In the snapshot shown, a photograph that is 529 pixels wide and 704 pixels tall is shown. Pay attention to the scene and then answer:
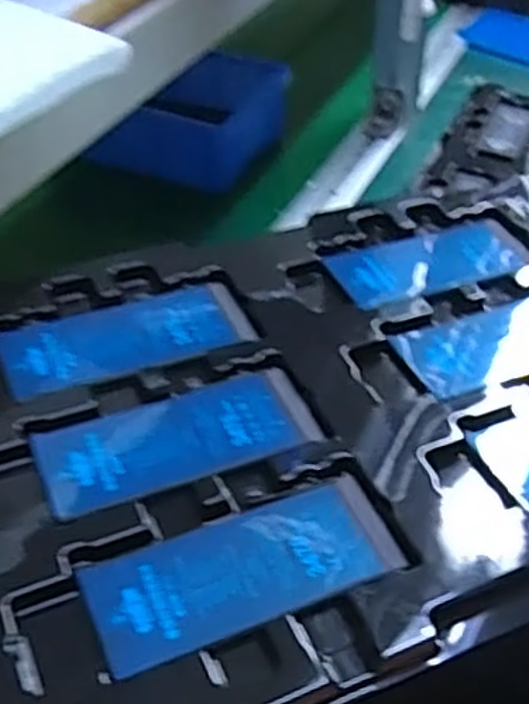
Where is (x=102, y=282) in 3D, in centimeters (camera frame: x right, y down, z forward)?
(-7.1, -3.0, 38.8)

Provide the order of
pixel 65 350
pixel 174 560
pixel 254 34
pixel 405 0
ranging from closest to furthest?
pixel 174 560 → pixel 65 350 → pixel 405 0 → pixel 254 34

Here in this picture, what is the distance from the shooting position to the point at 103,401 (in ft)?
1.10

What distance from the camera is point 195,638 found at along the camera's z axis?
25.5cm

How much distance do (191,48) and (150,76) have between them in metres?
0.05

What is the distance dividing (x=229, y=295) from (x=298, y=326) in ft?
0.12

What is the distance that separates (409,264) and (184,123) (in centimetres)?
35.4

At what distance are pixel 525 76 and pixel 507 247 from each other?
58.6cm

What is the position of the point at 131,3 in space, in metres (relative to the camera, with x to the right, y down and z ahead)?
(-0.063, -0.167, 0.436)

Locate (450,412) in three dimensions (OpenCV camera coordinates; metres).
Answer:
(0.072, 0.024, 0.329)

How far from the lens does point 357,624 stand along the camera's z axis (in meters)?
0.26

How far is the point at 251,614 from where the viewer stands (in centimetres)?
26.1

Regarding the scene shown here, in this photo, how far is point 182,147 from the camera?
715 mm

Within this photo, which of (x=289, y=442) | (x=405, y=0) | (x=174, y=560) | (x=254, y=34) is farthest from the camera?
(x=254, y=34)

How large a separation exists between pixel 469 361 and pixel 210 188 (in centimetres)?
42.8

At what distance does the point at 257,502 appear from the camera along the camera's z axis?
299mm

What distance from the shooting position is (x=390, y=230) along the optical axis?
1.406 feet

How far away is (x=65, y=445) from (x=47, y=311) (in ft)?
0.26

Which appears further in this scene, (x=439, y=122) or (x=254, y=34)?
(x=254, y=34)

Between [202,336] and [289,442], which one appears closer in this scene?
[289,442]

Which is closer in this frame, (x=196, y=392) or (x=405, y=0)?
(x=196, y=392)

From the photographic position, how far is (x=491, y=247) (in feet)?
1.37

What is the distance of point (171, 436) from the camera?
322 millimetres
